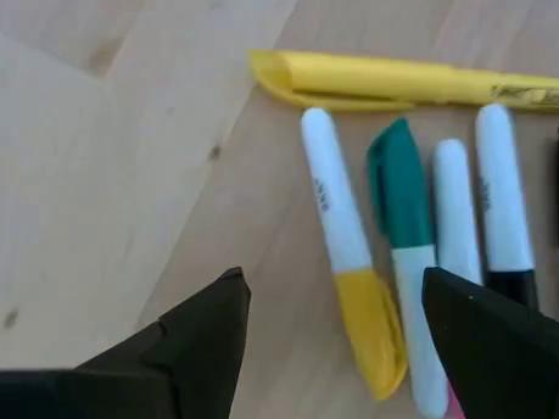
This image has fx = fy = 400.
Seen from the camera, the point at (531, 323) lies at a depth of 6.9 centimeters.
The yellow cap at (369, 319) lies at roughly 11.4 centimeters from the camera.
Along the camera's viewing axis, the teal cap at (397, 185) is 11.6 centimeters out.
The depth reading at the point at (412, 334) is 11.5 centimeters.
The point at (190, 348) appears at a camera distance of 6.6 centimeters.
